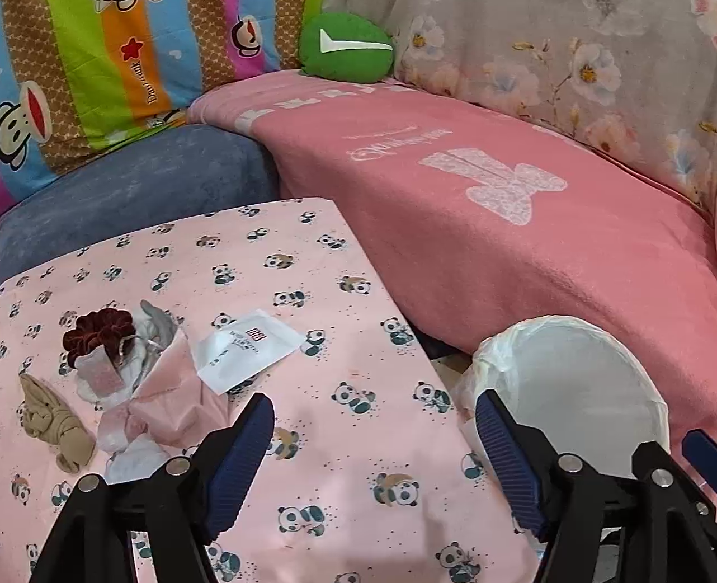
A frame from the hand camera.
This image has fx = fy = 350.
The white packet at x=251, y=351: more than 170 millimeters from the lens or not? yes
Which sits closer to the camera, the green cushion at x=346, y=46 or the spot at x=441, y=562, in this frame? The spot at x=441, y=562, it seems.
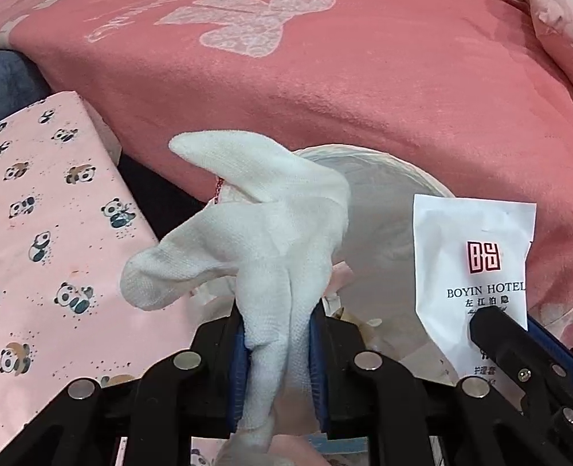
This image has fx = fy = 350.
The spot at x=304, y=272: more than 50 millimeters from the lens or not? yes
Which sits closer to the camera, the white-lined trash bin at x=385, y=168 or the pink blanketed sofa at x=329, y=57, in this frame? The white-lined trash bin, it seems.
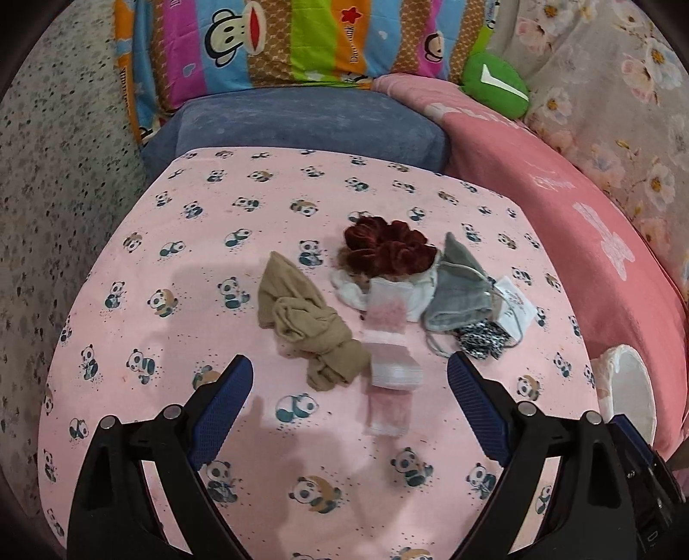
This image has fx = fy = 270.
The blue cushion at x=302, y=121: more than 270 millimeters from the lens or not? yes
Which sits closer to the camera, the pink-and-white striped sock at x=388, y=345 or the spot at x=319, y=417, in this frame? The spot at x=319, y=417, it seems.
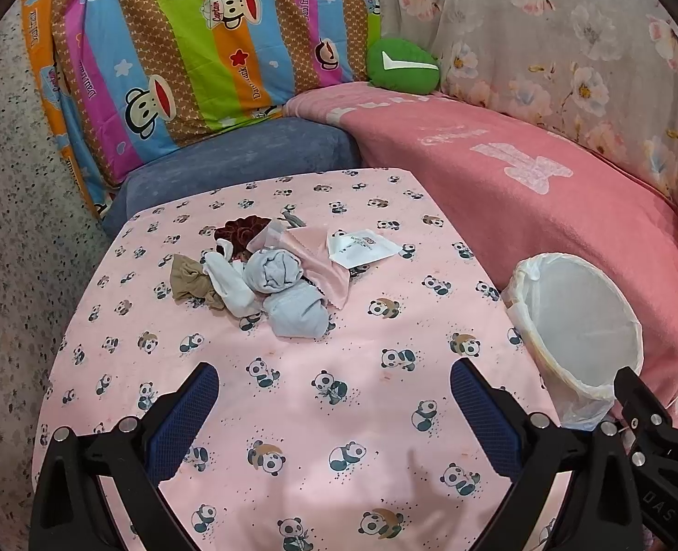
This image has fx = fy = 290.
The spot at x=264, y=292: more than 200 millimeters from the lens or not? yes
Which sits closer to the camera, the flat white packet at x=361, y=251 or the spot at x=210, y=126, in this frame? The flat white packet at x=361, y=251, it seems.
